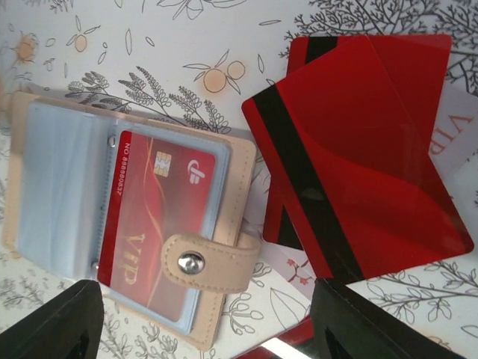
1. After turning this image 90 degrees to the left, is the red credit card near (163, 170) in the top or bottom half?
bottom
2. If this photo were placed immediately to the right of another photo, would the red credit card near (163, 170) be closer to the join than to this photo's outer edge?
yes
